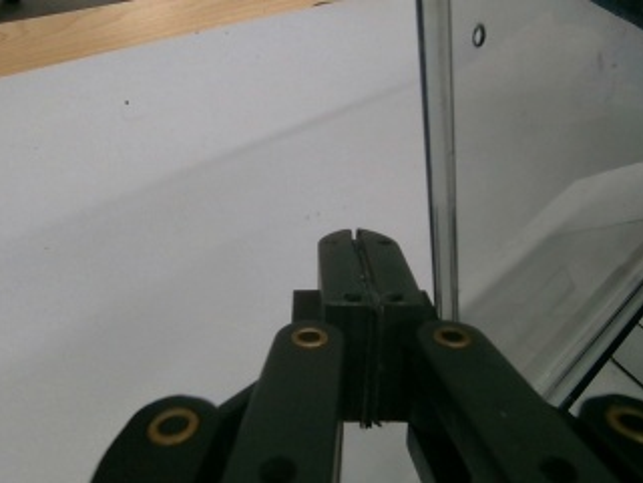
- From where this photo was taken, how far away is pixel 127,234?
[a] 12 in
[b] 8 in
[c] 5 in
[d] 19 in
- b
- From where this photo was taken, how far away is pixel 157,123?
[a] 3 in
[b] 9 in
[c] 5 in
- b
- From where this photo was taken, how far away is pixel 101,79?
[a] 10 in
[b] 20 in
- a
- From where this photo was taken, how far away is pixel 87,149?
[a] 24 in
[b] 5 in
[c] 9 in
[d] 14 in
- c
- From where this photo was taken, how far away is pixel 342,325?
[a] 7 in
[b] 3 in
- b
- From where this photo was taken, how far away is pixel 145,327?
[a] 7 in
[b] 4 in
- a
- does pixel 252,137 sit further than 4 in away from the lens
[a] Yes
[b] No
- a
